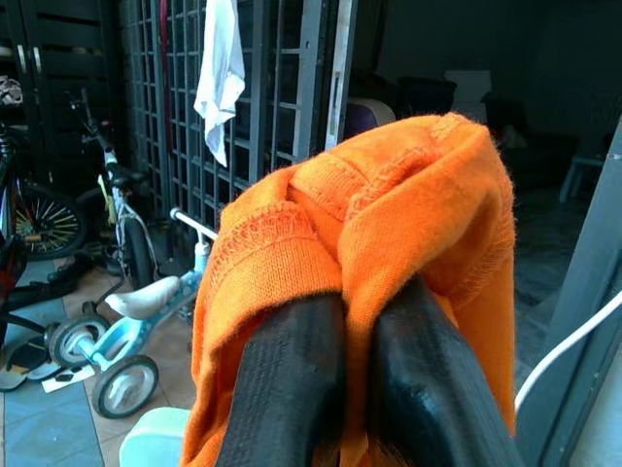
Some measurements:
Question: Identify the one closer to the camera: the spot at pixel (311, 110) or the spot at pixel (120, 193).
A. the spot at pixel (120, 193) B. the spot at pixel (311, 110)
Answer: B

Question: Can you tell how far the spot at pixel (314, 110) is from the camera?
A. 565 mm B. 2065 mm C. 1080 mm
Answer: C

Question: Estimate depth: the spot at pixel (251, 94).
A. 704 mm B. 1162 mm
Answer: B

